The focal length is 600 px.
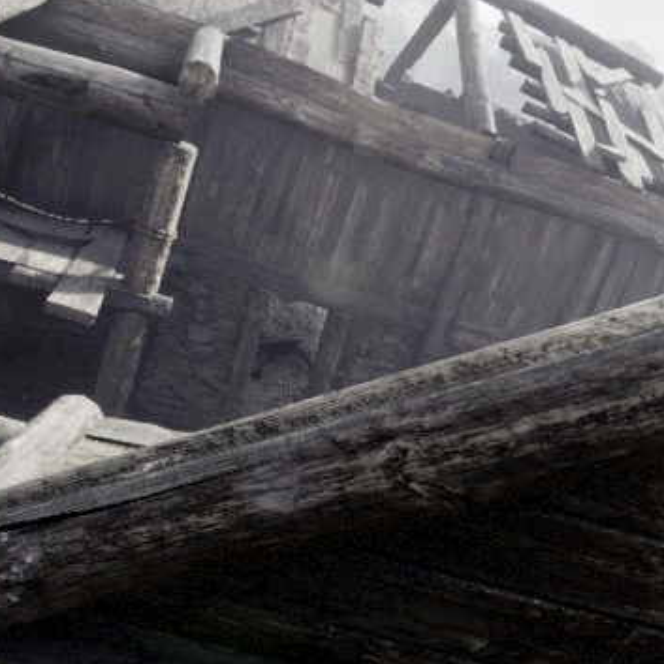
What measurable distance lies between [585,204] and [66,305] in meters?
8.36

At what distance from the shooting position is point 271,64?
28.9 feet

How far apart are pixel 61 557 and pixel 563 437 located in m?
1.47

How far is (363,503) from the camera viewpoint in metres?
1.63

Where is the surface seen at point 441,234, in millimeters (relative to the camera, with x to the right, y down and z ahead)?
(1782, -1590, 10131)

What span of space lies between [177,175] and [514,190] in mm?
5703

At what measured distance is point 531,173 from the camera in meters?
10.1

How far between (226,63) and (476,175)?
4181mm

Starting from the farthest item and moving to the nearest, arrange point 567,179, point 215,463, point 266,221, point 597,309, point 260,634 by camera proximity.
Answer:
1. point 597,309
2. point 567,179
3. point 266,221
4. point 260,634
5. point 215,463

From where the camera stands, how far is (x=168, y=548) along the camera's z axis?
5.57 ft

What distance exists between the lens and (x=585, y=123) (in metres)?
11.1

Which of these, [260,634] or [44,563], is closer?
[44,563]

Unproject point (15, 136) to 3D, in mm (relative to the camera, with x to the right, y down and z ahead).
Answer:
(-4397, -2698, 8356)

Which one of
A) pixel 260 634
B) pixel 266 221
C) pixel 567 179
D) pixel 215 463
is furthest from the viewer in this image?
pixel 567 179

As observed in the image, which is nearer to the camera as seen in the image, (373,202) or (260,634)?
(260,634)

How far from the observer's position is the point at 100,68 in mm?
6481

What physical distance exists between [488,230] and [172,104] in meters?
5.73

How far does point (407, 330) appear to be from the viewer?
416 inches

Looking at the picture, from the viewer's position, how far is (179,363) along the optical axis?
996cm

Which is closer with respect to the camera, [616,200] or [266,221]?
[266,221]

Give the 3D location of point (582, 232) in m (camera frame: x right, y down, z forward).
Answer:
(4.27, -1.68, 10.62)

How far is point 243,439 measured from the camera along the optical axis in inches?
68.9

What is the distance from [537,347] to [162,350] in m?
8.83
